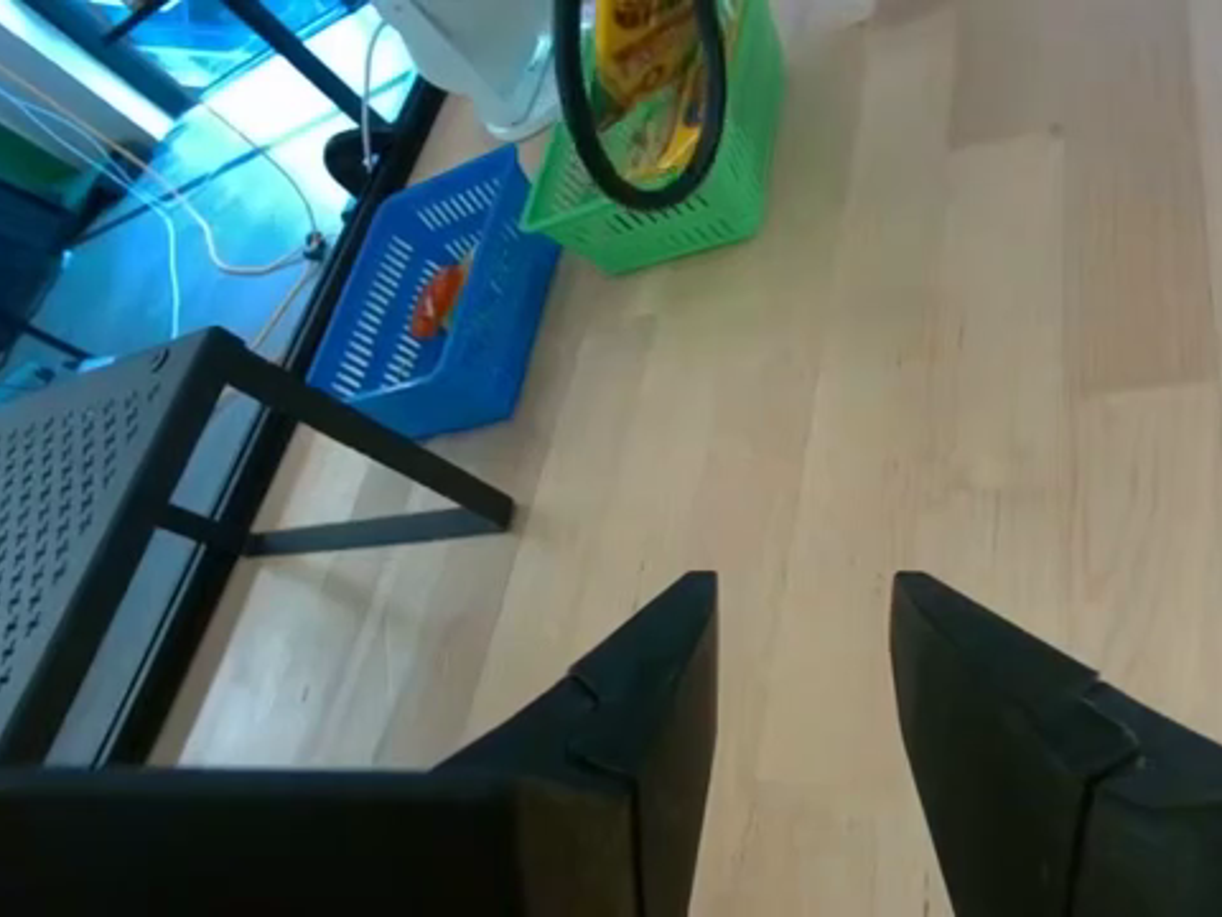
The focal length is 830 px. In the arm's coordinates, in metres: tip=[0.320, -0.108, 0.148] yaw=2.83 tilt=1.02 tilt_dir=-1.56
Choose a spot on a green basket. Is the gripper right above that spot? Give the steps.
Green basket: at (619, 238)
Spot straight below the gripper: (1030, 821)
Error right in the image ~ -0.133 m
Error up in the image ~ 0.270 m
Image right, in the arm's axes = (cos(yaw), sin(yaw)) = (cos(2.83), sin(2.83)) = (-0.952, 0.307)
Image up, in the arm's axes = (-sin(yaw), cos(yaw)) = (-0.307, -0.952)
Move = error right * image right + error up * image up = -0.133 * (-0.952, 0.307) + 0.270 * (-0.307, -0.952) = (0.044, -0.298) m
Target = tip + move = (0.320, -0.108) + (0.044, -0.298) = (0.364, -0.406) m
Length of the move = sqrt(0.044**2 + (-0.298)**2) = 0.301 m
Lined up (within 0.02 m)? 0.301 >= 0.02, so no
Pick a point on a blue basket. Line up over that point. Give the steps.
Blue basket: at (431, 385)
Spot straight below the gripper: (1030, 821)
Error right in the image ~ -0.222 m
Error up in the image ~ 0.201 m
Image right, in the arm's axes = (cos(yaw), sin(yaw)) = (cos(2.83), sin(2.83)) = (-0.952, 0.307)
Image up, in the arm's axes = (-sin(yaw), cos(yaw)) = (-0.307, -0.952)
Move = error right * image right + error up * image up = -0.222 * (-0.952, 0.307) + 0.201 * (-0.307, -0.952) = (0.150, -0.260) m
Target = tip + move = (0.320, -0.108) + (0.150, -0.260) = (0.470, -0.368) m
Length of the move = sqrt(0.150**2 + (-0.260)**2) = 0.300 m
Lined up already (within 0.02 m)? 0.300 >= 0.02, so no
